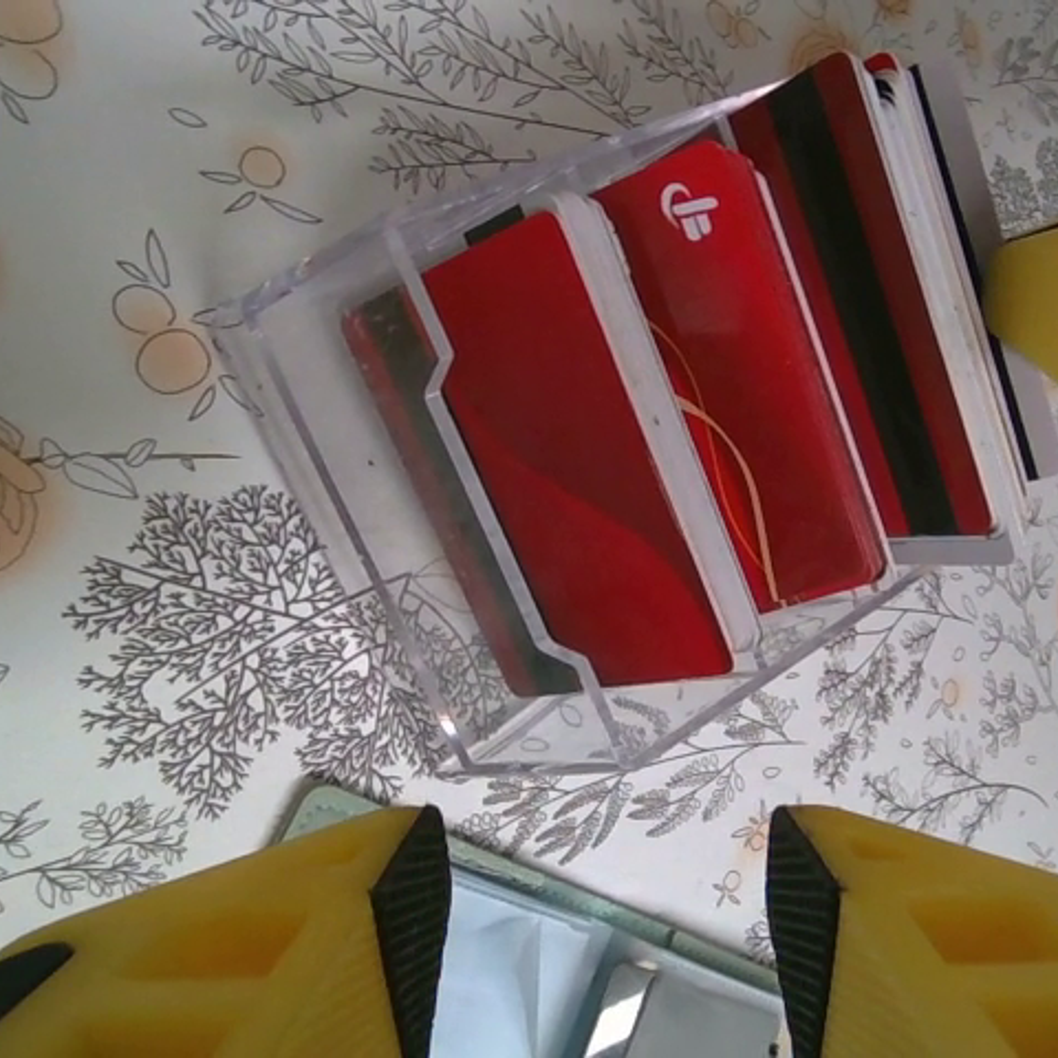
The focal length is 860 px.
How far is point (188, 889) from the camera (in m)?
0.071
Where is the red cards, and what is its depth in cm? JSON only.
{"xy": [629, 419], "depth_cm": 14.3}
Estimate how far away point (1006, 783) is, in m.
0.305
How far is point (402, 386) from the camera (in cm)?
16.3
